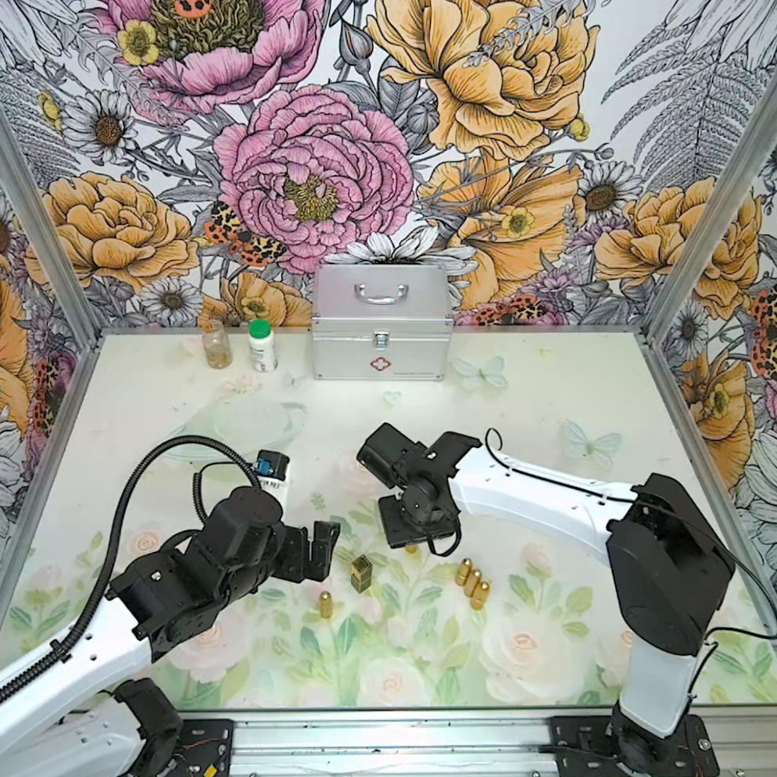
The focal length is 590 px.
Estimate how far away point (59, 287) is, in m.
1.152
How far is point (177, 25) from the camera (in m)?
0.837
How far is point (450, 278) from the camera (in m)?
1.179
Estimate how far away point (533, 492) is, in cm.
56.2
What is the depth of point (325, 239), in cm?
111.4
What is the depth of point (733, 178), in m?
0.984
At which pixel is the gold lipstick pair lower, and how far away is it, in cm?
(477, 592), 84.7 cm
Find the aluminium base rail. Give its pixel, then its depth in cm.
(405, 772), 74.8 cm
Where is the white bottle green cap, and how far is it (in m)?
(261, 341), 1.119 m
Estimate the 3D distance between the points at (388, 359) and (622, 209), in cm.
49.9
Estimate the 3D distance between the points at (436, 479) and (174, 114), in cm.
70.5
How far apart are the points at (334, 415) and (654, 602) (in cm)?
70.1
